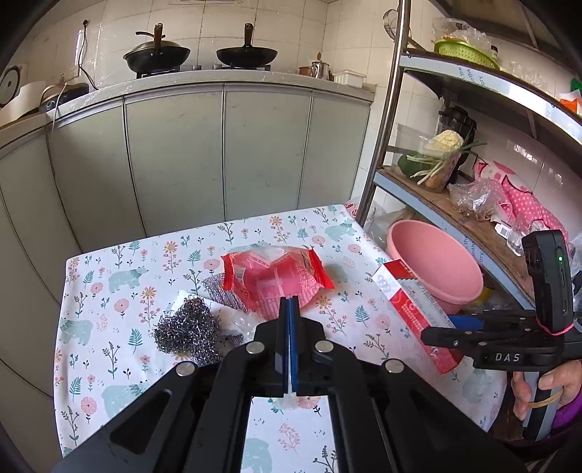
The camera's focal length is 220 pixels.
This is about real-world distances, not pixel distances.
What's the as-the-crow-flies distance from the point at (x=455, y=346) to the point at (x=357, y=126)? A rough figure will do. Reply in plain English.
Around 117cm, point to point.
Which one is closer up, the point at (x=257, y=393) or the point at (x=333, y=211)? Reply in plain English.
The point at (x=257, y=393) sits closer.
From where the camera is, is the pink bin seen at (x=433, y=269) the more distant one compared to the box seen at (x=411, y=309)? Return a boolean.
true
